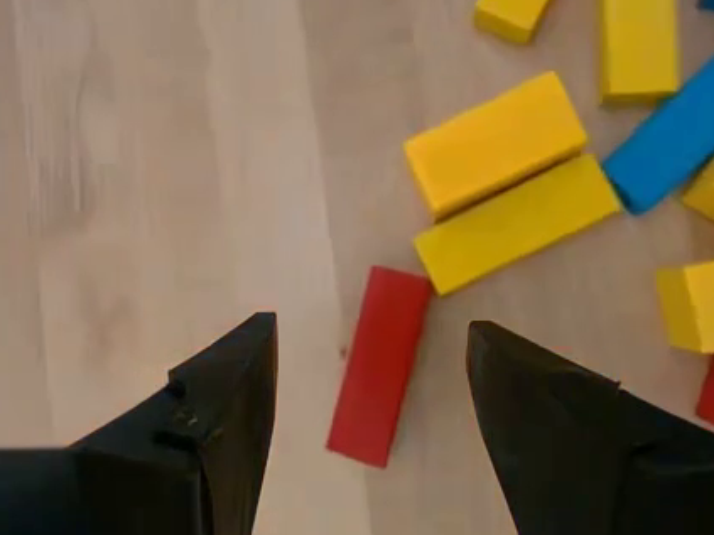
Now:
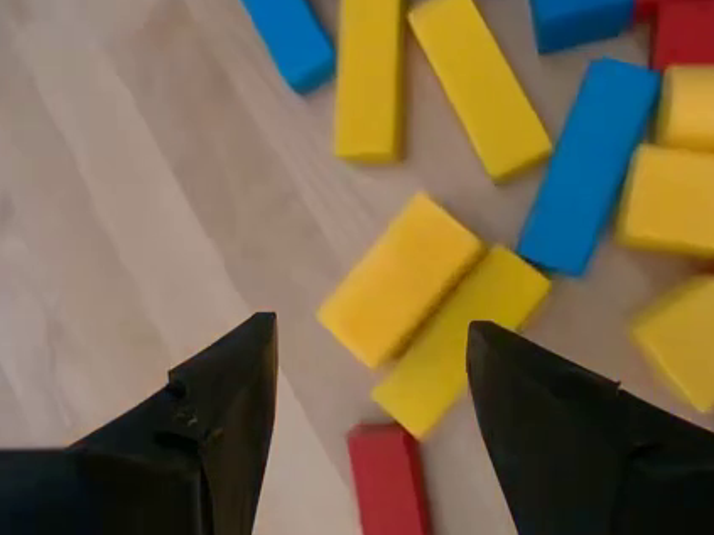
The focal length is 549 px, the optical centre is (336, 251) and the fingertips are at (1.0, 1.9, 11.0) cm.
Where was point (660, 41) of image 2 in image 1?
out of view
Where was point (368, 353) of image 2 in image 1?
[435, 195]
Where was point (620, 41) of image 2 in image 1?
out of view
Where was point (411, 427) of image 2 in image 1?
[436, 281]
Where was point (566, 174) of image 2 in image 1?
[673, 120]
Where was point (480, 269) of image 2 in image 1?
[561, 169]
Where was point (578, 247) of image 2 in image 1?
[653, 188]
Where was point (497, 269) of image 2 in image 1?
[576, 175]
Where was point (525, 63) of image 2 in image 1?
[687, 6]
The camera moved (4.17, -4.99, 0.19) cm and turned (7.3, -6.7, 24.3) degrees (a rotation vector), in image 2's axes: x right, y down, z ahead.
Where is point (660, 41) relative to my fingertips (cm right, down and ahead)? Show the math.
Match in image 1: out of view, so can't triangulate
Depth by eye ≈ 18.4 cm
Right of the camera ≈ 11.0 cm
Down from the camera ≈ -7.1 cm
Offset = (right, down, depth) - fingertips = (11.0, -7.1, 18.4) - (1.0, 1.9, 11.0) = (10.0, -9.0, 7.4) cm
Between the fingers? no
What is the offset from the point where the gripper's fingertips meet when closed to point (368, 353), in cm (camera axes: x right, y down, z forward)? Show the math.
Match in image 1: (435, 195)
Lens distortion: small
Without the rotation = (435, 195) rotated by (-7.3, 6.7, -24.3) degrees = (482, 213)
Disparity in y = 213 - 353 = -140 px
Pixels from centre = 213 - 251 = -38 px
Depth = (focal length × move down - pixels from centre × move ahead) / disparity = (549 × (-4.99) - (-38) × 0.19) / (-140) = (-2739.51 - (-7.22)) / (-140) = -2732.29 / (-140) = 19.5 cm
Right of the camera = (x - centre x) × depth / focal length = (368 - 336) × 19.5 / 549 = 1.1 cm
Down from the camera = (y - centre y) × depth / focal length = (353 - 251) × 19.5 / 549 = 3.6 cm
Offset = (right, down, depth) - fingertips = (1.1, 3.6, 19.5) - (1.0, 1.9, 11.0) = (0.1, 1.7, 8.5) cm
Between the fingers? no
